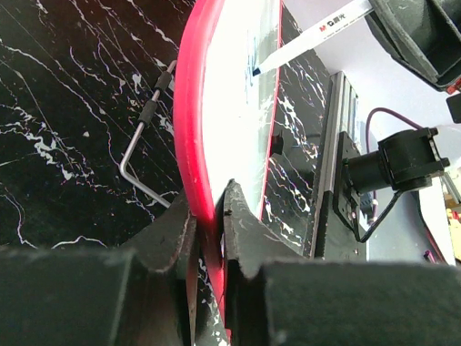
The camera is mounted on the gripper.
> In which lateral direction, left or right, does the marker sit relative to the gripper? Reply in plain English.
Relative to my fingers, the marker is on my right.
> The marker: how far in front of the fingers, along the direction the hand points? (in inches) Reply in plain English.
The approach depth from the fingertips to the marker is about 3.4 inches.
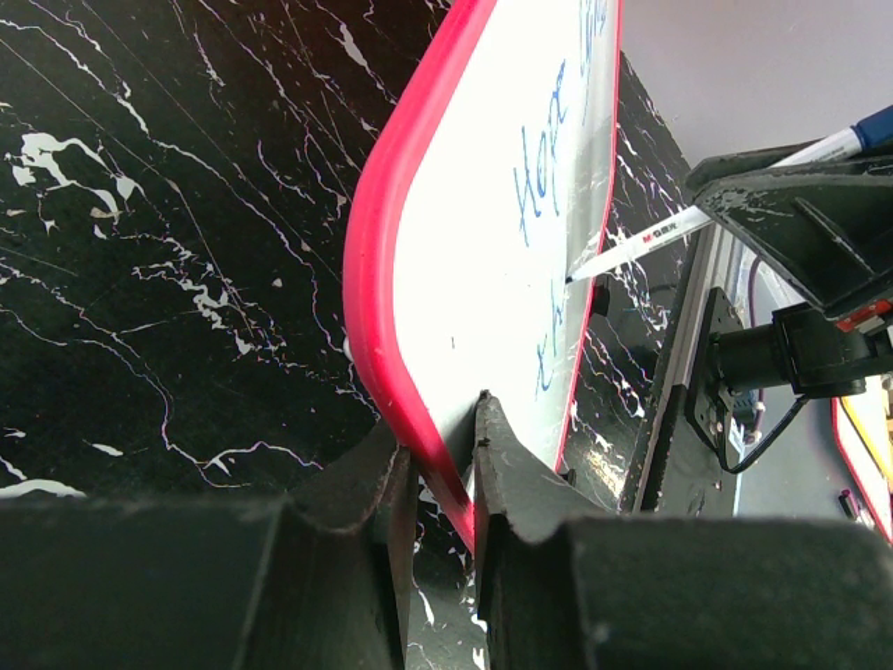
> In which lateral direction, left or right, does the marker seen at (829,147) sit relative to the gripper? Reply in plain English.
Relative to my fingers, the marker seen at (829,147) is on my right.
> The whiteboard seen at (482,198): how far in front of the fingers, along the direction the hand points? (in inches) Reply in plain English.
The approach depth from the fingertips to the whiteboard seen at (482,198) is about 0.9 inches.
